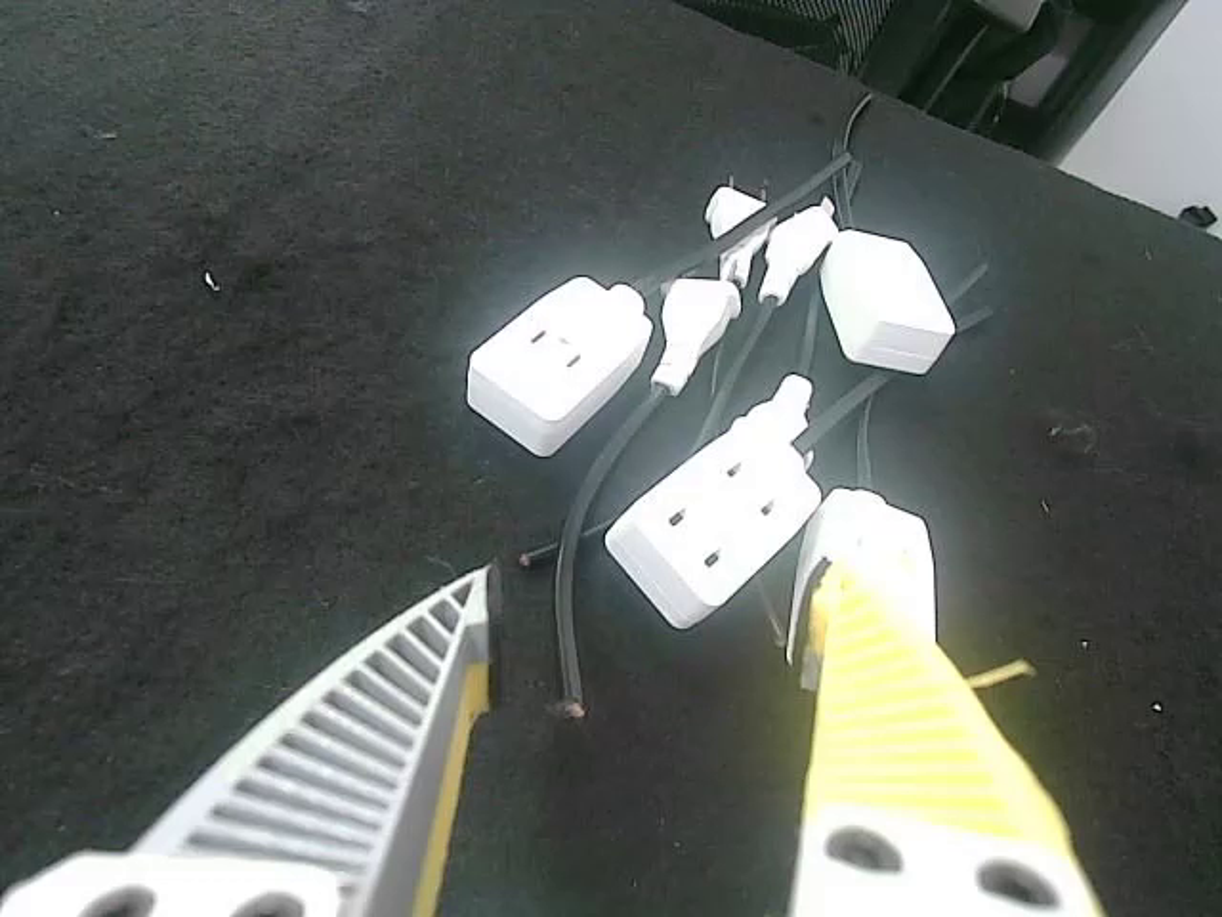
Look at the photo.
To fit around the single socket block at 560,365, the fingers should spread 3.3 centimetres.
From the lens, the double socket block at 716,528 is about 19.6 centimetres away.
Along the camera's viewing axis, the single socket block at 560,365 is 22.4 centimetres out.
